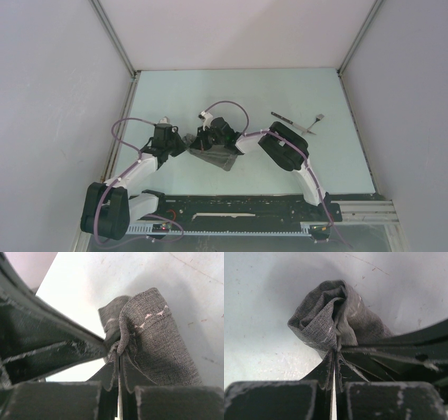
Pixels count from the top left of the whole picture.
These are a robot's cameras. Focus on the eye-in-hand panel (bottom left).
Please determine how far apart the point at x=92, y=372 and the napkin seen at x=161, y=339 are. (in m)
0.129
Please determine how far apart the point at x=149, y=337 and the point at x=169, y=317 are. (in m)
0.024
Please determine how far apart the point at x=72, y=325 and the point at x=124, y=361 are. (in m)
0.056
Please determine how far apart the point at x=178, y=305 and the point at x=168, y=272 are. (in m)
0.040
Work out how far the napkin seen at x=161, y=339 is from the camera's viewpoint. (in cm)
11.7
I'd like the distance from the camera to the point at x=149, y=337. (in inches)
4.7
